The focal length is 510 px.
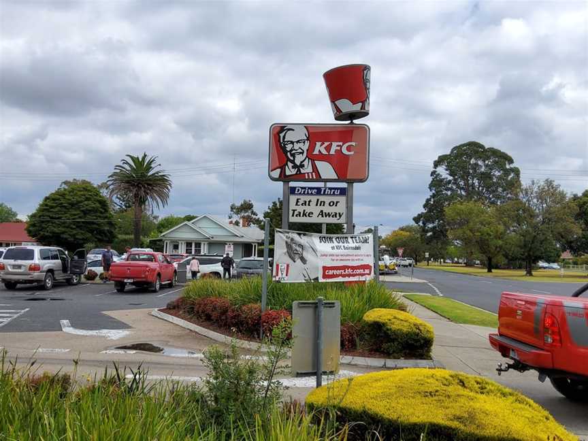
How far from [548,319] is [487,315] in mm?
11587

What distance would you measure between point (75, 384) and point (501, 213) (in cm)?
6288

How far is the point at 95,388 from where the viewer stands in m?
3.90

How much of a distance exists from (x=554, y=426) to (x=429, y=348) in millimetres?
5365

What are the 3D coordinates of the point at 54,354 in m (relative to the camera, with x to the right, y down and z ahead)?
(-4.24, 2.38, 9.12)

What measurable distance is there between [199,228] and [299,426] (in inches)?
1912

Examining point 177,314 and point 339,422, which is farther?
point 177,314

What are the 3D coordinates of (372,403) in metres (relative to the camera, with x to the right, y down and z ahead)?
(0.61, 1.42, 4.00)

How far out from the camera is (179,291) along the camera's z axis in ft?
78.2

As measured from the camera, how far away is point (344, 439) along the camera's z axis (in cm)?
378

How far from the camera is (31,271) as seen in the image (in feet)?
72.8

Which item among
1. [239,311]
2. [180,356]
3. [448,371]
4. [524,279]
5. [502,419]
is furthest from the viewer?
[524,279]

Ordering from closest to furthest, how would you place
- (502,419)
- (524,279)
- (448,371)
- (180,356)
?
(502,419)
(448,371)
(180,356)
(524,279)

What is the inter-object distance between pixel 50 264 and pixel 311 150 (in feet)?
52.4

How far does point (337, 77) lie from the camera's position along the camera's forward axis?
12742mm

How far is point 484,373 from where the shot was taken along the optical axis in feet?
27.7

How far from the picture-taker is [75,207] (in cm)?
4184

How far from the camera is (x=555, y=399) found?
280 inches

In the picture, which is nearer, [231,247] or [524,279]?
[231,247]

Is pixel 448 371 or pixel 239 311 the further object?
pixel 239 311

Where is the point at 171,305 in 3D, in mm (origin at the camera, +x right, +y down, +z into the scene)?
(-3506, 2418, 14680)

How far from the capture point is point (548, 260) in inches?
2464

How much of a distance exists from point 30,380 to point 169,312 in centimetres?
961
